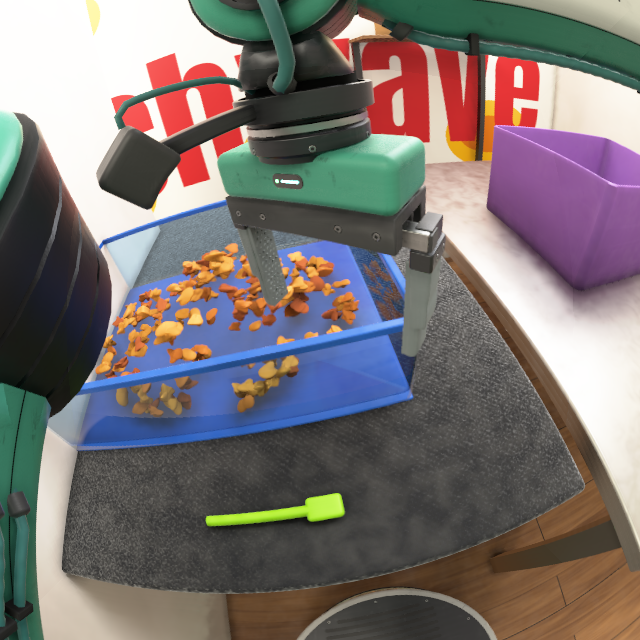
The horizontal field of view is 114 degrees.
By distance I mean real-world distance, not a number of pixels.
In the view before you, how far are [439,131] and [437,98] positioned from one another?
185 mm

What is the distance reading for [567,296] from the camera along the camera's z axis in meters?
0.596

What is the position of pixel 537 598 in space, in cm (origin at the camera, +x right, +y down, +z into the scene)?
(75.5, 96.7, 63.3)

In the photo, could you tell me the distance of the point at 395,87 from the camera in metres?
1.244

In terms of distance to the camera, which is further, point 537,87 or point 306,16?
point 537,87

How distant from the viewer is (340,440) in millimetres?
463

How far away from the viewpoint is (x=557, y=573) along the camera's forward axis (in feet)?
2.205

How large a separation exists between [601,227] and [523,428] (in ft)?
1.513

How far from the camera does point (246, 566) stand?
33.8cm

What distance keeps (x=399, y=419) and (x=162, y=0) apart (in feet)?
5.743

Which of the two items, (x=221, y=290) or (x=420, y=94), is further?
(x=420, y=94)

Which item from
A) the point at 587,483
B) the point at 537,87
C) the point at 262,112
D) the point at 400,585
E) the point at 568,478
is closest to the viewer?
the point at 262,112

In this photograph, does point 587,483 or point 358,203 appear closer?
point 358,203

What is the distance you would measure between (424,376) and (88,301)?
511 millimetres

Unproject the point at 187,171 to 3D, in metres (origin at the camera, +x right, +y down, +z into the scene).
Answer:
(-0.653, -0.732, 1.384)

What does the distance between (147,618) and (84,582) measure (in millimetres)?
224

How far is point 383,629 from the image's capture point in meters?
0.541

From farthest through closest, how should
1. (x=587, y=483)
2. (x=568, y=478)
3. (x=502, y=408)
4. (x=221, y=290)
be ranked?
(x=587, y=483)
(x=221, y=290)
(x=502, y=408)
(x=568, y=478)

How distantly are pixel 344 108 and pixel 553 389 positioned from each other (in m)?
0.591

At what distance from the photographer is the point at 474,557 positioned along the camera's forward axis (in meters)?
0.818

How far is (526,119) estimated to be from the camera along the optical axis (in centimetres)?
137.2

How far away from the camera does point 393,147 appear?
125 millimetres

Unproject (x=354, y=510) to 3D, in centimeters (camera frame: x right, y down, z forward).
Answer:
(4.7, 25.8, 38.3)
